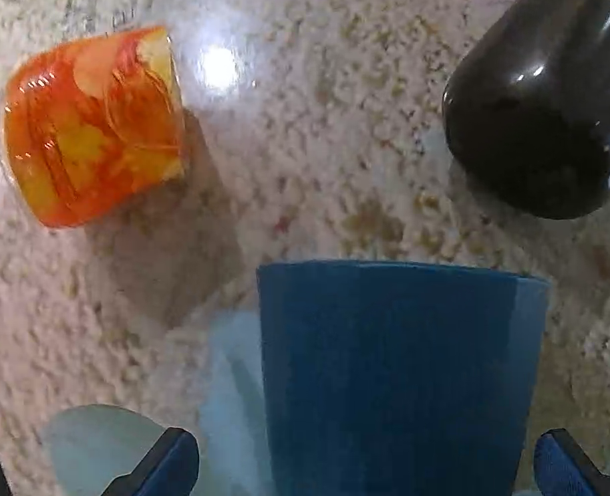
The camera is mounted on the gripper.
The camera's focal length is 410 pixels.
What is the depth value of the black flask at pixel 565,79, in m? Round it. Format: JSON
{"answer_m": 0.09}
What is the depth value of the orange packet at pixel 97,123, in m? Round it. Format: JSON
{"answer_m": 0.10}
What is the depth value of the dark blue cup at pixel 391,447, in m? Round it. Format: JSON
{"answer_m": 0.07}
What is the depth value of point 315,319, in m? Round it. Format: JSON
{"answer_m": 0.08}
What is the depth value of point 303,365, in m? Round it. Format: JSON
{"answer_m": 0.08}
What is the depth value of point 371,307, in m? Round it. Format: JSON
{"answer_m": 0.07}
